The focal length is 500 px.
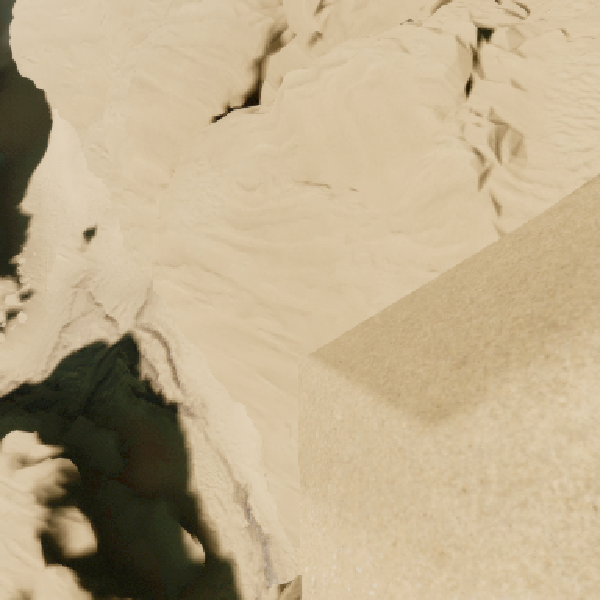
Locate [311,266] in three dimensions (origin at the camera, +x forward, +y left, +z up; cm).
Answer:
(1741, -50, 117)

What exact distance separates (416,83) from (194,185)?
12081 mm

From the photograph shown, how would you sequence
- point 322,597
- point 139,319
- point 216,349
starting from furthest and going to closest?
1. point 139,319
2. point 216,349
3. point 322,597

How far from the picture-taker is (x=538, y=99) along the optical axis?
12371 millimetres

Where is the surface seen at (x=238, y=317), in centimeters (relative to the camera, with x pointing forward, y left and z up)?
(2050, 233, -71)

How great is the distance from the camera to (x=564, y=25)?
529 inches

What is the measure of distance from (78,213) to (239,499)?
29191 mm

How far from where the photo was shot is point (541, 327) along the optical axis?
0.59 meters

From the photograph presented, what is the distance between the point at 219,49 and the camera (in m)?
21.8

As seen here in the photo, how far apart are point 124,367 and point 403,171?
26046 millimetres

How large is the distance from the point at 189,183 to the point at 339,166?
326 inches

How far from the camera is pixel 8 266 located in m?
43.9

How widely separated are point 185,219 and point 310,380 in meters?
21.1

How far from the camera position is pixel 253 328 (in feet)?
66.8

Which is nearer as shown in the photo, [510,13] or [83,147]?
[510,13]

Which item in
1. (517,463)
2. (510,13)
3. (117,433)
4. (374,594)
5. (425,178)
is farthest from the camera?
(117,433)

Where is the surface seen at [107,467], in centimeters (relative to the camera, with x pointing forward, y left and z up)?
(2973, 1054, -938)

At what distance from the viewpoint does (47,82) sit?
122ft

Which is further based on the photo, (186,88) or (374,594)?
(186,88)

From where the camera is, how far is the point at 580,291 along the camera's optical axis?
0.59 meters

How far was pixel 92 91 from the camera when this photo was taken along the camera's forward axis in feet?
117

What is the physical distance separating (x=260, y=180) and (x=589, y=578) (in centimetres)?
1969
